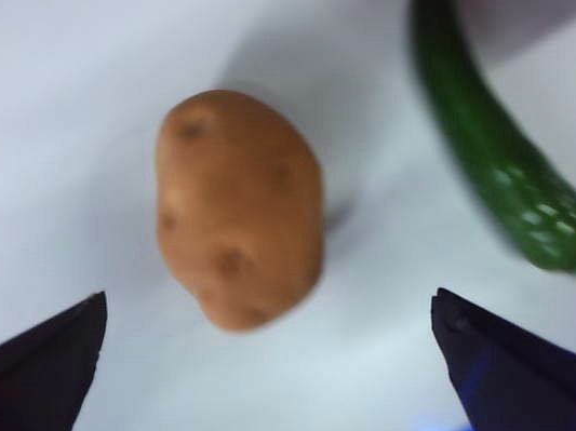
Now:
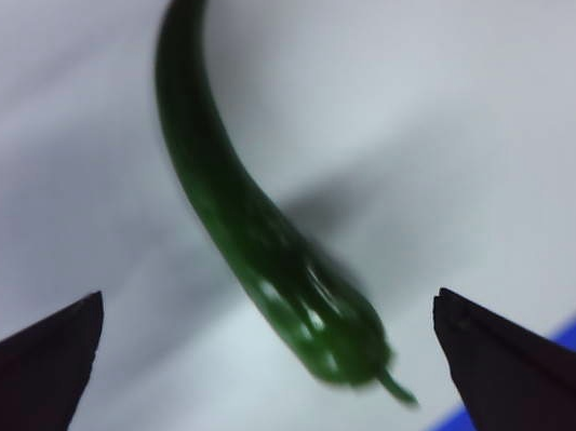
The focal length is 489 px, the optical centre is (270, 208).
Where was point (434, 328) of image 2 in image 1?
on the gripper
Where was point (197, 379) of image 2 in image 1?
[419, 280]
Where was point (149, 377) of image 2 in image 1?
[379, 272]
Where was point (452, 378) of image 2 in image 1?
on the gripper
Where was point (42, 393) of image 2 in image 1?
on the gripper
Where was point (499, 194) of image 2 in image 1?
out of view
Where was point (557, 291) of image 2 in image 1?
out of view
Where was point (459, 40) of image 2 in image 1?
out of view
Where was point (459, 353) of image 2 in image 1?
on the gripper
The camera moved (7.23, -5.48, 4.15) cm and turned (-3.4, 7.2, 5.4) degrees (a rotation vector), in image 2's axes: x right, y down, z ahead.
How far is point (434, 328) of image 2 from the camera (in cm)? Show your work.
In image 1: it moves with the camera, so can't triangulate
Estimated depth ≈ 10.6 cm
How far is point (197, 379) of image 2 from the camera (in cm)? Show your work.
In image 1: (419, 280)
Lens distortion: small
With the camera's turn undone = (419, 280) rotated by (3.4, -7.2, -5.4) degrees = (358, 238)
Shift in x = 358 - 197 = 161 px
Pixels from centre = 358 - 270 = 88 px
Depth = (focal length * move right - pixels from centre * move ahead) / shift = (489 * 7.23 - 88 * 4.15) / 161 = (3535.47 - 365.2) / 161 = 3170.27 / 161 = 19.7 cm
